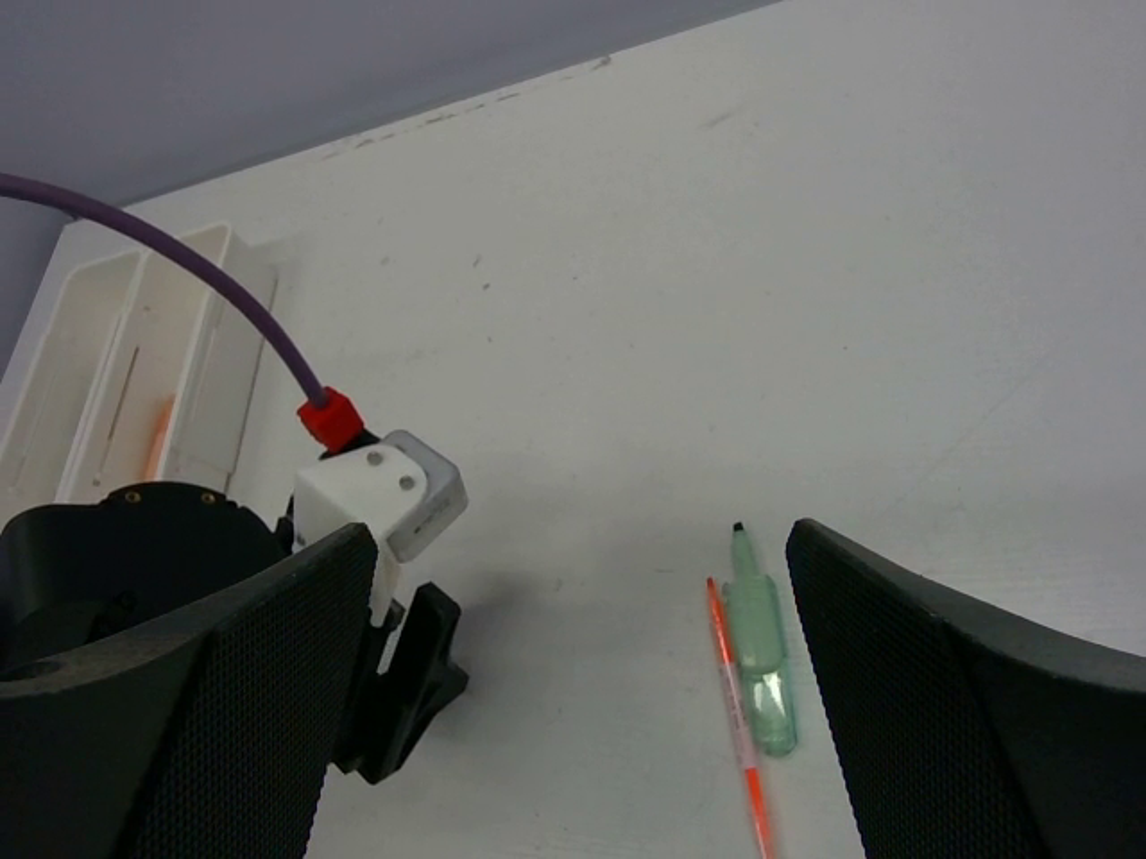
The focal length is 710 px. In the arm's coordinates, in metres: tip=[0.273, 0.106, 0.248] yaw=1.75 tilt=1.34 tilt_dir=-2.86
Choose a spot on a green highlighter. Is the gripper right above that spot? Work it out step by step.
Green highlighter: pixel (749, 598)
Spot straight below the gripper: (765, 662)
Error right in the image: about -0.006 m
Error up in the image: about 0.030 m
Image right, in the arm's axes = (cos(yaw), sin(yaw)) = (cos(1.75), sin(1.75)) = (-0.178, 0.984)
Image up, in the arm's axes = (-sin(yaw), cos(yaw)) = (-0.984, -0.178)
Move = error right * image right + error up * image up = -0.006 * (-0.178, 0.984) + 0.030 * (-0.984, -0.178) = (-0.028, -0.011) m
Goal = tip + move = (0.273, 0.106) + (-0.028, -0.011) = (0.245, 0.095) m
Distance to move = sqrt((-0.028)^2 + (-0.011)^2) = 0.030 m
Lined up (within 0.02 m)? 0.030 >= 0.02, so no
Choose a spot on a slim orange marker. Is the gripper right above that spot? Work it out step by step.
Slim orange marker: pixel (742, 738)
Spot straight below the gripper: (765, 662)
Error right in the image: about -0.016 m
Error up in the image: about -0.034 m
Image right, in the arm's axes = (cos(yaw), sin(yaw)) = (cos(1.75), sin(1.75)) = (-0.178, 0.984)
Image up, in the arm's axes = (-sin(yaw), cos(yaw)) = (-0.984, -0.178)
Move = error right * image right + error up * image up = -0.016 * (-0.178, 0.984) + (-0.034) * (-0.984, -0.178) = (0.036, -0.010) m
Goal = tip + move = (0.273, 0.106) + (0.036, -0.010) = (0.309, 0.096) m
Distance to move = sqrt(0.036^2 + (-0.010)^2) = 0.037 m
Lined up (within 0.02 m)? 0.037 >= 0.02, so no
